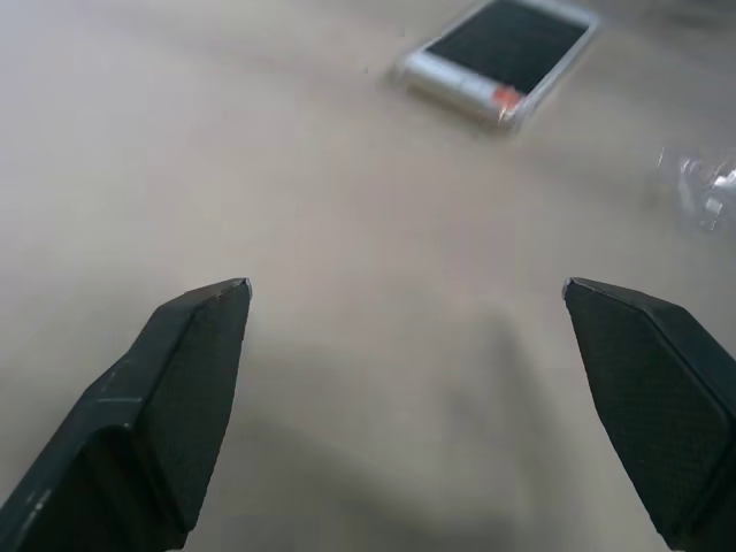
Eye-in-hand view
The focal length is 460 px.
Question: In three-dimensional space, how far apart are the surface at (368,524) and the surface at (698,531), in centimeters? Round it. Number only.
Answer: 6

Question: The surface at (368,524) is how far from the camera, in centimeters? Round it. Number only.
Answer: 9

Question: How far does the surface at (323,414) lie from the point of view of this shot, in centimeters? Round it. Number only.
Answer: 10

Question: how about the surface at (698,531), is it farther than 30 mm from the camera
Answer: yep

